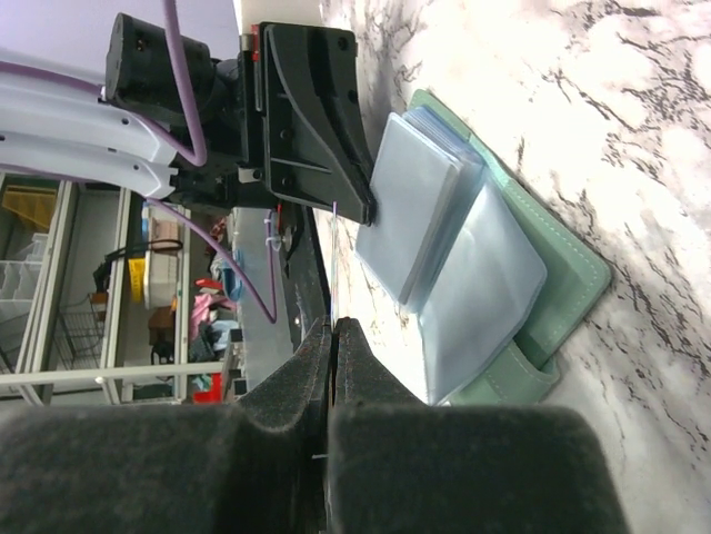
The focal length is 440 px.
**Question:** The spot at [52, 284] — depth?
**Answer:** approx. 2119 mm

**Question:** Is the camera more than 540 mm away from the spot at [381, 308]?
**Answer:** no

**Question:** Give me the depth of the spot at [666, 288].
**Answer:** approx. 125 mm

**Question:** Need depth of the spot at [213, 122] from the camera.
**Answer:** approx. 338 mm

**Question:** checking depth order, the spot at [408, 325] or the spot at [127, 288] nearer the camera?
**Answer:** the spot at [408, 325]

